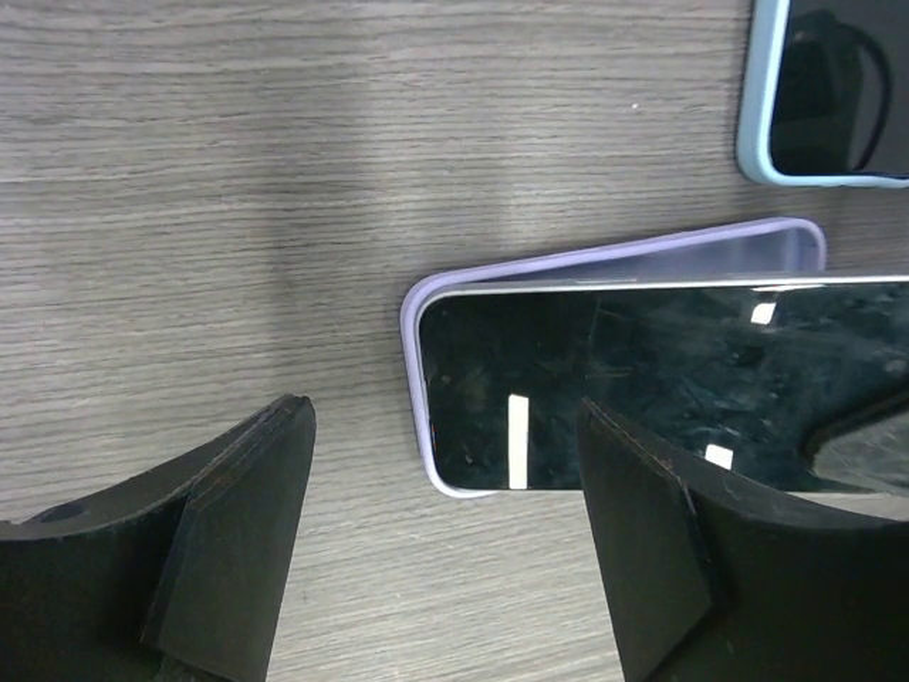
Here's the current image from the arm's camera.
- Determine if the end effector, advanced 2.8 centimetres along its pointing direction, would still be short of the phone at (x=639, y=384).
- no
- Which way is the phone at (x=639, y=384) from the gripper, left or right?
- right
- Tell me whether the case at (x=627, y=257) sits left of the fingers.
- no
- Given the gripper's current pointing direction, how far ahead of the fingertips is the case at (x=627, y=257)?
- 6.0 centimetres
